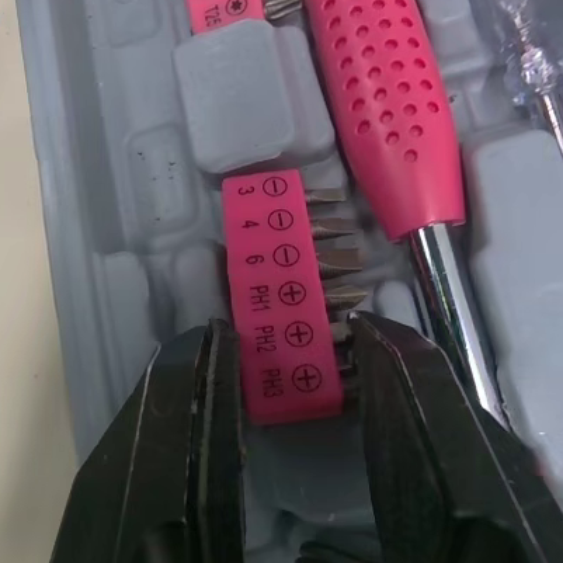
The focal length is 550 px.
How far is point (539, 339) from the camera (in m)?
0.10
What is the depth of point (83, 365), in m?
0.11
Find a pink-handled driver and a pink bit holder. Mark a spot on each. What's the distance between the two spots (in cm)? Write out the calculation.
Pink-handled driver: at (386, 79), depth ≈ 10.5 cm
Pink bit holder: at (274, 288), depth ≈ 10.2 cm
Difference in the image plane ≈ 4.5 cm
Depth difference = 10.5 - 10.2 = 0.3 cm
Distance = √(difference in the image plane² + depth difference²) = √(4.5² + 0.3²) = 4.5 cm
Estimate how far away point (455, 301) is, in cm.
10.1
